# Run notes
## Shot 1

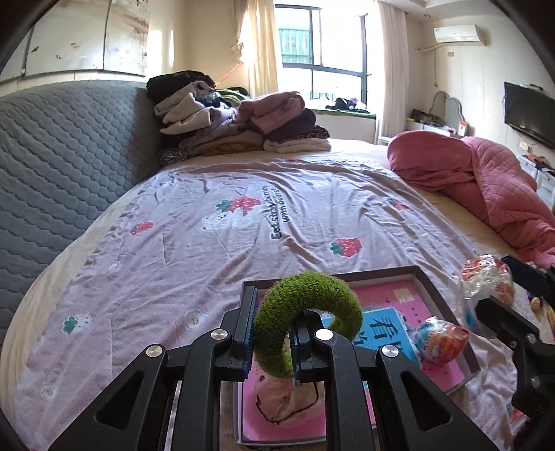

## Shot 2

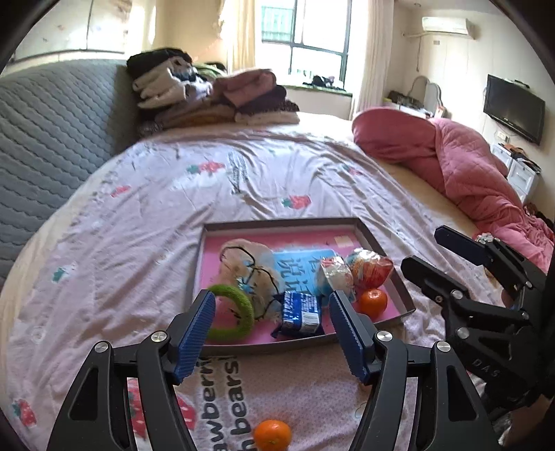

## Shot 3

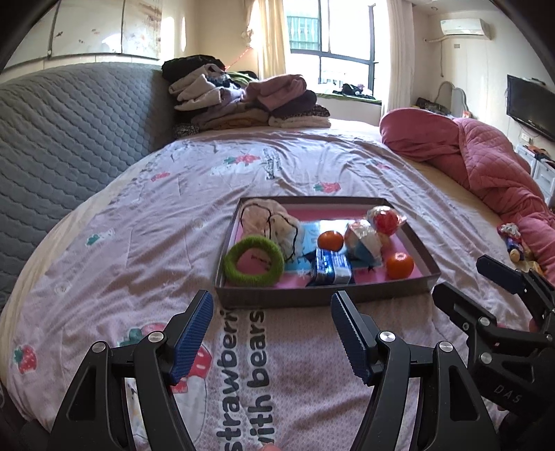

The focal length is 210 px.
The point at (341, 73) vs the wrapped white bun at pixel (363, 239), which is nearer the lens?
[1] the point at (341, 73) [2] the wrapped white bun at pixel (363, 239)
2
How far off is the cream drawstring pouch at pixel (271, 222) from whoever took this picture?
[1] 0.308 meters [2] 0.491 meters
1
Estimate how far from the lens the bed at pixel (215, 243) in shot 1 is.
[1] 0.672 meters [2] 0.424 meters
2
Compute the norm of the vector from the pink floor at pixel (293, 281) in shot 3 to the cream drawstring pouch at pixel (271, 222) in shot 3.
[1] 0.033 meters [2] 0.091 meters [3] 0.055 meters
2
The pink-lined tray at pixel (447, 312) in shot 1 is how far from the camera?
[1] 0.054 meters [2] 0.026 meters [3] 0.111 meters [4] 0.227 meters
4
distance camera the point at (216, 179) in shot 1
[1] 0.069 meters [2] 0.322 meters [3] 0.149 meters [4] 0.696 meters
4
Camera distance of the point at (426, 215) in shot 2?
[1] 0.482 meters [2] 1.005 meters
1
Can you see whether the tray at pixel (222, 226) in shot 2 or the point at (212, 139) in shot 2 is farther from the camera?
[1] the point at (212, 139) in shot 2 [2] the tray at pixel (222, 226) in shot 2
1
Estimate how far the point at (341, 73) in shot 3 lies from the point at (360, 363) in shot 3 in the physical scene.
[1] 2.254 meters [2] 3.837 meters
2
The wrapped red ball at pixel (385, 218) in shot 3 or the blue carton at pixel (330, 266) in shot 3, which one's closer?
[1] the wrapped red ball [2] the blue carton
2
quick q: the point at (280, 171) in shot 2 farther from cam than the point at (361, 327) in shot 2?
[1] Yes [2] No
1
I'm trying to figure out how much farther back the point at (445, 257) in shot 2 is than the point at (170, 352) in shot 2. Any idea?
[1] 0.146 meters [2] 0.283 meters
2
